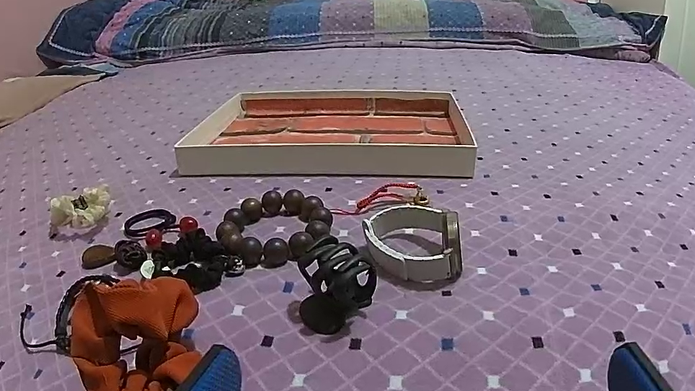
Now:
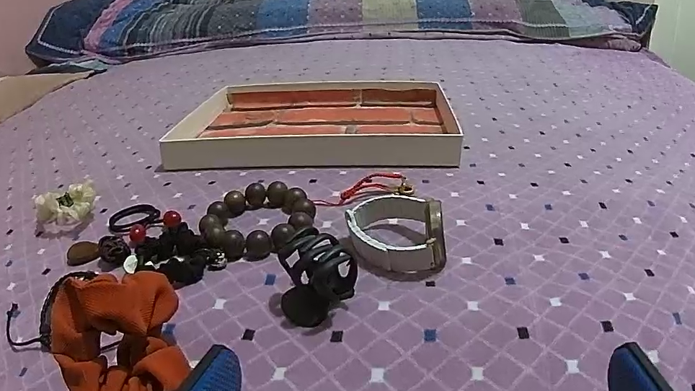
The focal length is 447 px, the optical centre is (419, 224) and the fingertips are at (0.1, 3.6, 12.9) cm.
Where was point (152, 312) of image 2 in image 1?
[173, 317]
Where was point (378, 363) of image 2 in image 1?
[396, 370]
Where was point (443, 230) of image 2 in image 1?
[460, 240]
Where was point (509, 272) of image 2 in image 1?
[523, 282]
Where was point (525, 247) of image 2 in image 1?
[539, 258]
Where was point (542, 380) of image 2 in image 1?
[556, 389]
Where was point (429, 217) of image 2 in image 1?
[445, 228]
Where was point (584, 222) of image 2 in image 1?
[596, 234]
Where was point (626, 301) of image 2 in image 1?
[638, 312]
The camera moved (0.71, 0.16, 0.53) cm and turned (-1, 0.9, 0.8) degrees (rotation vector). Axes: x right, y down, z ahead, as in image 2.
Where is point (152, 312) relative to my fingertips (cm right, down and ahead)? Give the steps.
Same point in image 1: (173, 317)
Lens distortion: too large to triangulate
Depth ≈ 19.4 cm
Right of the camera ≈ -13.5 cm
Down from the camera ≈ 4.5 cm
Offset = (right, down, depth) - fingertips = (-13.5, 4.5, 19.4) - (0.1, 3.6, 12.9) = (-13.6, 0.9, 6.5) cm
Between the fingers? no
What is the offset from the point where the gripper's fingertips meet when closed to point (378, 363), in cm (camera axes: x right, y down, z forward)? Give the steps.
Same point in image 1: (396, 370)
Lens distortion: too large to triangulate
Depth ≈ 23.0 cm
Right of the camera ≈ -2.2 cm
Down from the camera ≈ 7.4 cm
Offset = (right, down, depth) - fingertips = (-2.2, 7.4, 23.0) - (0.1, 3.6, 12.9) = (-2.3, 3.8, 10.1) cm
Between the fingers? no
